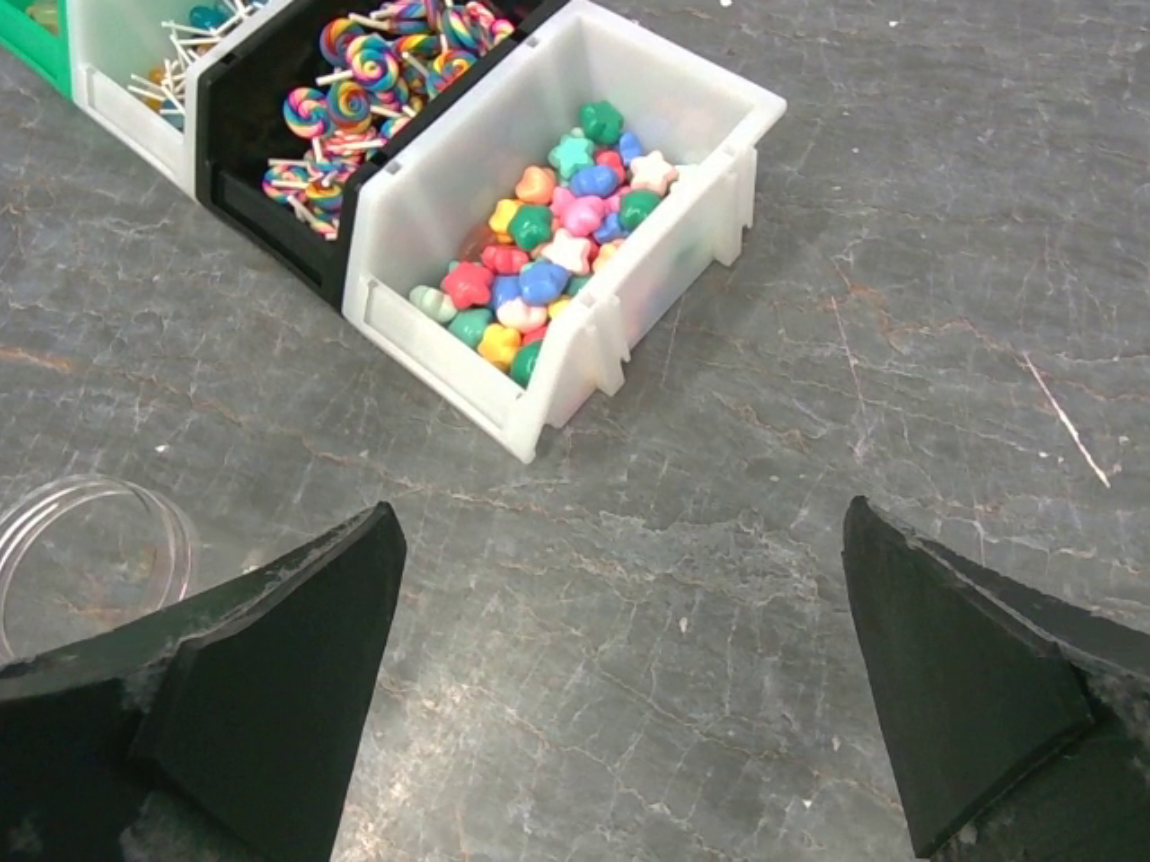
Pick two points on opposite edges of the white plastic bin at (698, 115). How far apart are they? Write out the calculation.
Physical size ≈ 18.7 cm
Opposite edges: (414, 372), (698, 57)
Size in pixels = √((698 − 414)² + (372 − 57)²) = 424 px
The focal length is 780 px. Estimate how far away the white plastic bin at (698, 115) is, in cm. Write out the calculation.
Depth = focal length × physical size ÷ size in pixels = 780 × 18.7 ÷ 424 = 34.4 cm
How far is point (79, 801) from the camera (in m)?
0.062
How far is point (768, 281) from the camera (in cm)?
38.0
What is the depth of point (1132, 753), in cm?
6.4
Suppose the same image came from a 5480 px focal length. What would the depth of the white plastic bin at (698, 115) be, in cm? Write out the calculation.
Depth = focal length × physical size ÷ size in pixels = 5480 × 18.7 ÷ 424 = 241.7 cm
